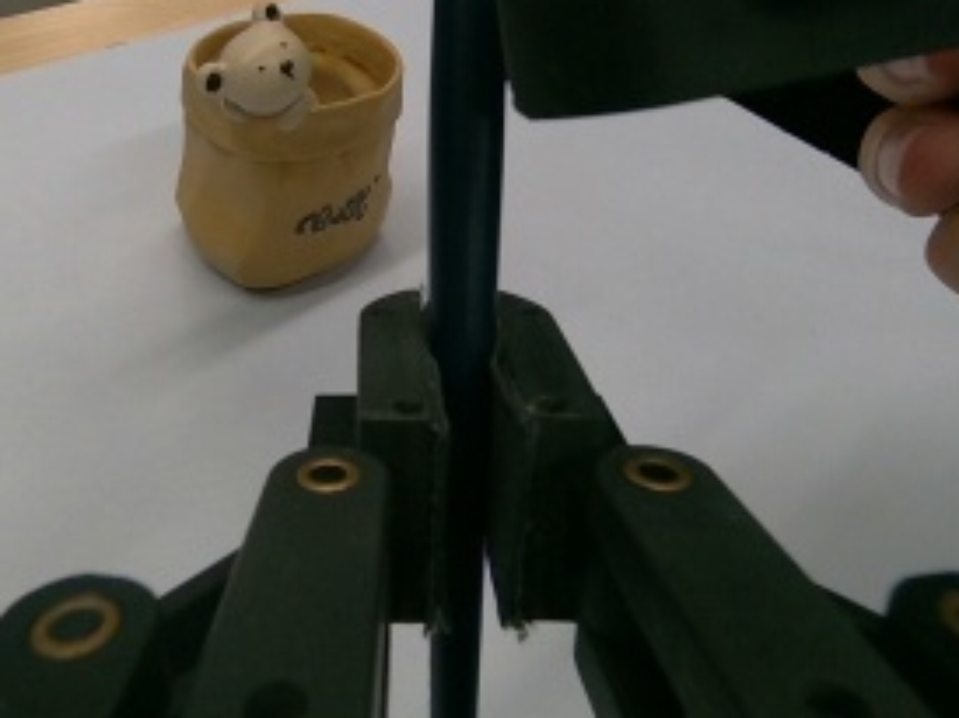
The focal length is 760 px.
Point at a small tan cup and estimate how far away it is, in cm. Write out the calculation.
Location: (281, 190)
Edges: (186, 146), (385, 157)
Span in pixels = √((385 - 186)² + (157 - 146)²) = 199 px
Actual span ≈ 7.1 cm
Depth = focal length · actual span / span in pixels = 760 · 7.1 / 199 = 27.1 cm
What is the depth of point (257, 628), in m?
0.05
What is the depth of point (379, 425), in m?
0.07
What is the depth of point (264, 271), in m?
0.28
